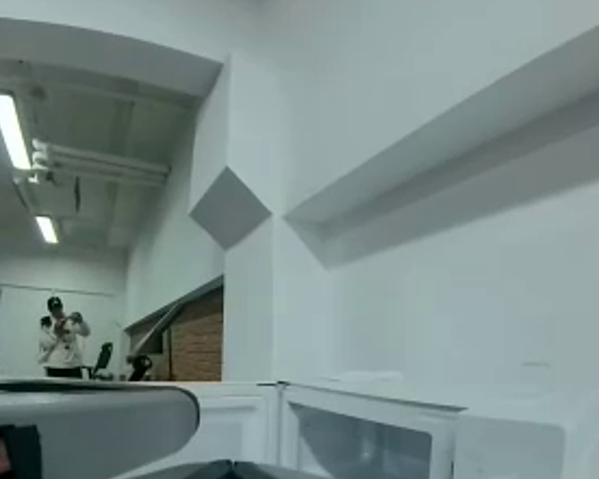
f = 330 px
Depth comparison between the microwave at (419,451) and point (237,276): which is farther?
My answer is point (237,276).

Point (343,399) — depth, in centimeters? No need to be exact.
Roughly 41 centimeters from the viewpoint.

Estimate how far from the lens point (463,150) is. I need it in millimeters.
I'd say 715 millimeters.

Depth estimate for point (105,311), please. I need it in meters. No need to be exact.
Looks like 4.36 meters.

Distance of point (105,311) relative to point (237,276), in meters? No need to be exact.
Around 4.28 meters, point to point.

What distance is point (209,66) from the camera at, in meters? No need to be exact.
It's about 1.25 meters away.

